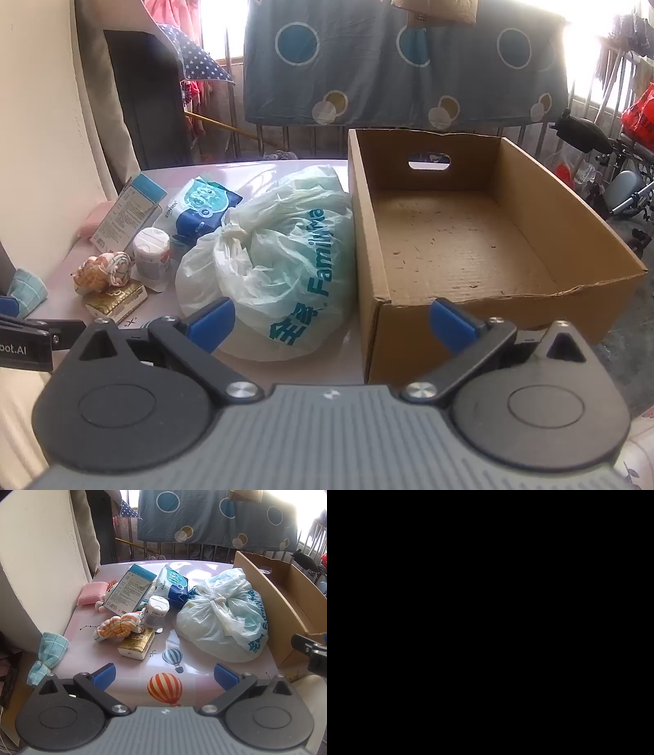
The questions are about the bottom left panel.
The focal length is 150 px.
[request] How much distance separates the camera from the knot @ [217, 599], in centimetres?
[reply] It's 29 cm away.
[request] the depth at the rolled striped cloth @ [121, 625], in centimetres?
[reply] Its depth is about 28 cm.
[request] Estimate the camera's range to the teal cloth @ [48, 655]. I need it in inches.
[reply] Estimated at 9 in.
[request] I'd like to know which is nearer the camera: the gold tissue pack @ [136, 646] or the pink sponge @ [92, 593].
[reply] Looks like the gold tissue pack.
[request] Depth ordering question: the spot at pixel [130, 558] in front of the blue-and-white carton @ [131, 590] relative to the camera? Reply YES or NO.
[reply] NO
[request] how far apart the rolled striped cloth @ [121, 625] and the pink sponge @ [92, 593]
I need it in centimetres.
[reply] Looks like 21 cm.
